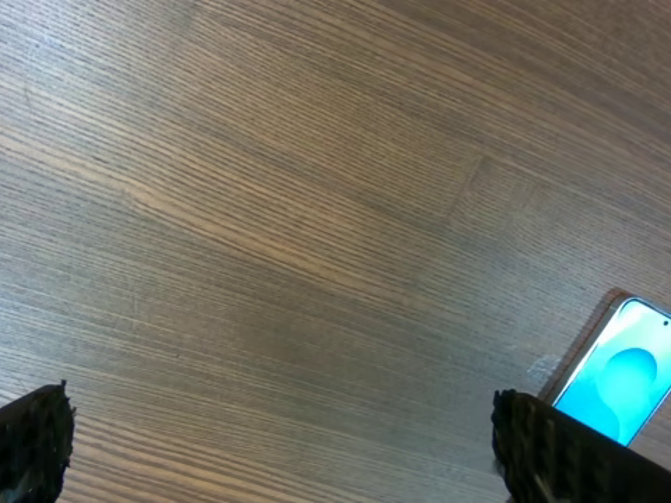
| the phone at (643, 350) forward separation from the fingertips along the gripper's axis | 16 centimetres. |
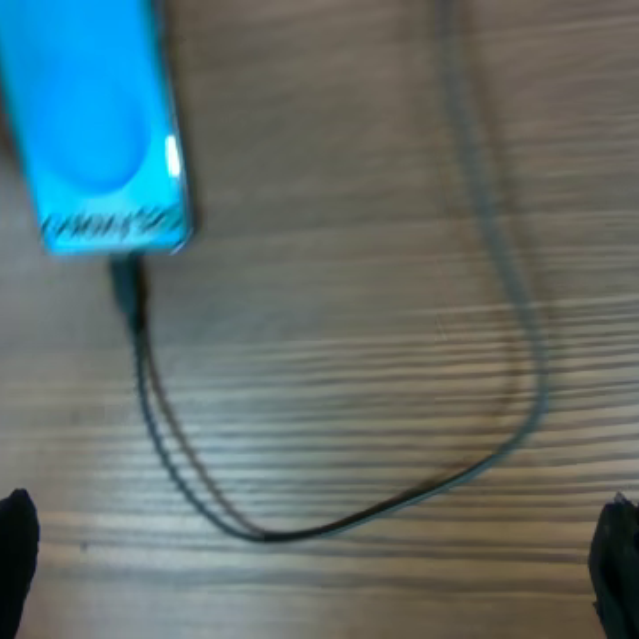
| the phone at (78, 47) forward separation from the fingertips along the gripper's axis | 17 centimetres. |
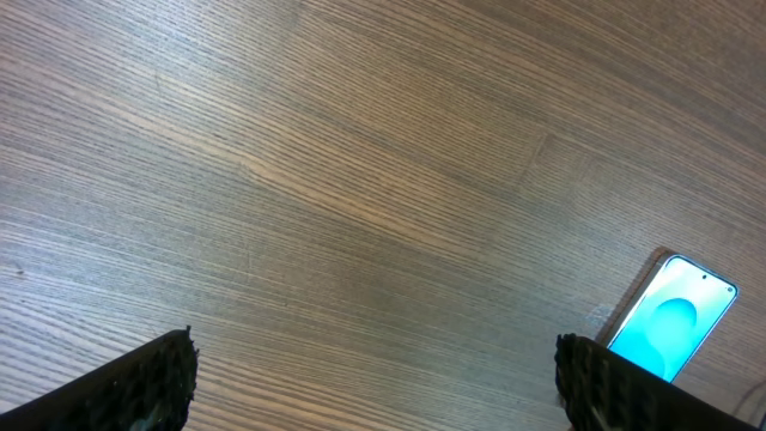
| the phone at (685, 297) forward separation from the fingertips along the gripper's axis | 16 centimetres. |
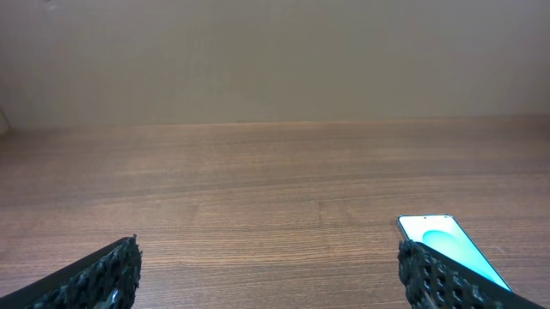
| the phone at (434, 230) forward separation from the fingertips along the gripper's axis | 19 centimetres. |
